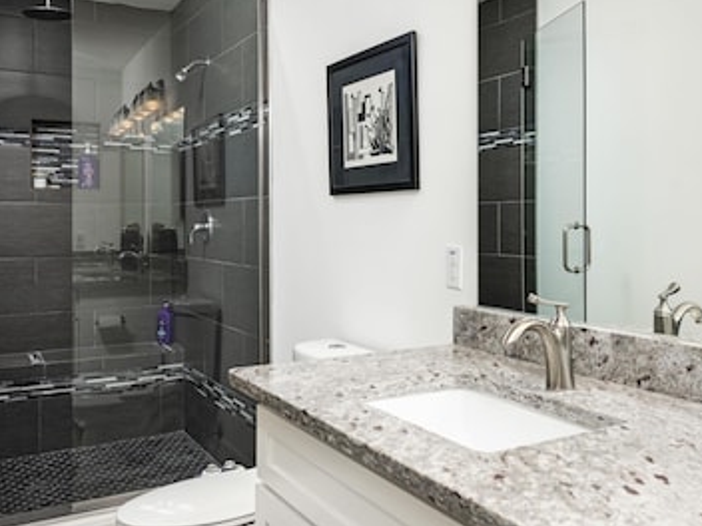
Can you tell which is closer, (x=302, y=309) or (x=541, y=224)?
(x=541, y=224)

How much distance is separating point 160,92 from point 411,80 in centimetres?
135

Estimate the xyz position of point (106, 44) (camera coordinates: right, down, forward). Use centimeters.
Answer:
(-96, -86, 293)

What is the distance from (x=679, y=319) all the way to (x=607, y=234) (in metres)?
0.24

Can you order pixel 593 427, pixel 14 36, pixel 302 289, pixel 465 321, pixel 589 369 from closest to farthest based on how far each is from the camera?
pixel 593 427 → pixel 589 369 → pixel 465 321 → pixel 302 289 → pixel 14 36

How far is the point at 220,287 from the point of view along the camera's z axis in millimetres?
3084

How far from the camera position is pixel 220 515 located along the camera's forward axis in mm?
2028

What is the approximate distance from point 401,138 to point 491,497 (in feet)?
4.53

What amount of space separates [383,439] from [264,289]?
6.68 ft

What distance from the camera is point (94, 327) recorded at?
3.15m

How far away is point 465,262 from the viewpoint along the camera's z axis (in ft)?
6.07

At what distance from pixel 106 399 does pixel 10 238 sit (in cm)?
124

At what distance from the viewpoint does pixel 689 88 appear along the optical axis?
1.26 m

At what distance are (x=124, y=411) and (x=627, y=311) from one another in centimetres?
231

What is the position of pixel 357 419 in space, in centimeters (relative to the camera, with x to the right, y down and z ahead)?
(1, 24, 117)

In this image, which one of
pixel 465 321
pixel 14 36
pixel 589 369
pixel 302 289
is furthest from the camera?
pixel 14 36

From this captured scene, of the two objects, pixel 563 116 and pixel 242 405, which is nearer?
pixel 563 116

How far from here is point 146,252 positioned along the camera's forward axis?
3.08 m

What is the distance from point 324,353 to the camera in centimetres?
228

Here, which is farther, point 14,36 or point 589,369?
point 14,36

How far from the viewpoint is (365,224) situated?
2.31 m

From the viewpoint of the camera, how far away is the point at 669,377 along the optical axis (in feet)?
4.16

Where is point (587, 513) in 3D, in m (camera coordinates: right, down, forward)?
(0.25, 0.27, 0.78)
